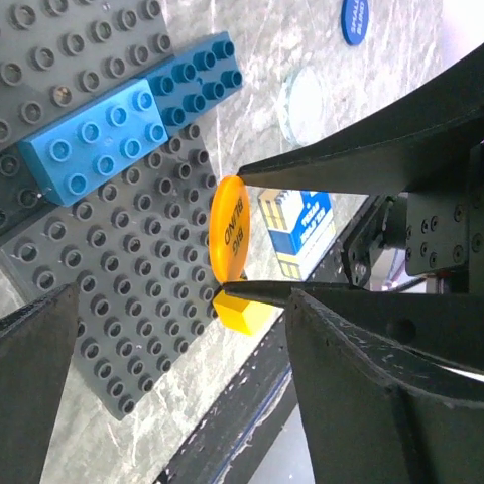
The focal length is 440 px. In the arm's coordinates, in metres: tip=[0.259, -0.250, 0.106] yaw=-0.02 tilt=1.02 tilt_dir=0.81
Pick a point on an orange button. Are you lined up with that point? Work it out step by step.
Orange button: at (230, 207)
Spot straight below the gripper: (66, 259)
Gap right in the picture ≈ 0.044 m
Gap up in the picture ≈ 0.026 m
Picture right, in the arm's axes = (cos(yaw), sin(yaw)) = (cos(-0.02), sin(-0.02)) = (1.000, -0.020)
Picture up, in the arm's axes = (-sin(yaw), cos(yaw)) = (0.020, 1.000)
Move = gap right * picture right + gap up * picture up = 0.044 * (1.000, -0.020) + 0.026 * (0.020, 1.000) = (0.045, 0.025) m
Goal = tip + move = (0.259, -0.250) + (0.045, 0.025) = (0.304, -0.225) m
Length of the move = sqrt(0.045^2 + 0.025^2) = 0.051 m
Lined up (within 0.02 m)? 0.051 >= 0.02, so no
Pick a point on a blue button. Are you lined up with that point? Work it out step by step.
Blue button: at (355, 37)
Spot straight below the gripper: (66, 259)
Gap right in the picture ≈ 0.311 m
Gap up in the picture ≈ 0.154 m
Picture right, in the arm's axes = (cos(yaw), sin(yaw)) = (cos(-0.02), sin(-0.02)) = (1.000, -0.020)
Picture up, in the arm's axes = (-sin(yaw), cos(yaw)) = (0.020, 1.000)
Move = gap right * picture right + gap up * picture up = 0.311 * (1.000, -0.020) + 0.154 * (0.020, 1.000) = (0.314, 0.148) m
Goal = tip + move = (0.259, -0.250) + (0.314, 0.148) = (0.573, -0.102) m
Length of the move = sqrt(0.314^2 + 0.148^2) = 0.347 m
Lined up (within 0.02 m)? 0.347 >= 0.02, so no
